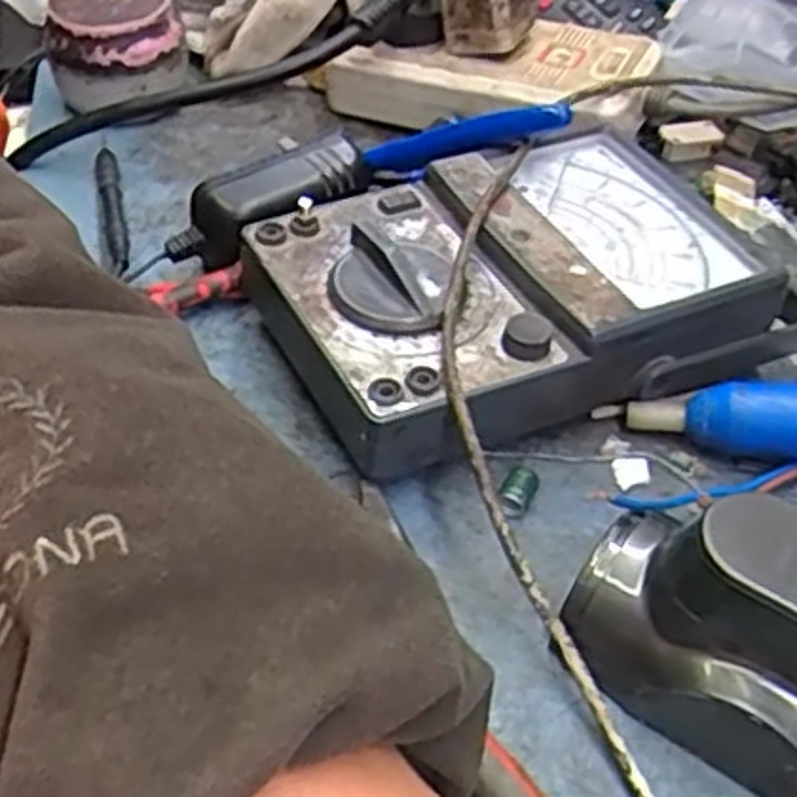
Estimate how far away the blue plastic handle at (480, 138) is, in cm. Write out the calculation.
Endpoints: (364, 165), (570, 107)
Actual size ≈ 8.5 cm
Size in pixels = √((570 − 364)² + (165 − 107)²) = 214 px
Focal length ≈ 1070 px
Depth = focal length × actual size ÷ size in pixels = 1070 × 8.5 ÷ 214 = 42.5 cm
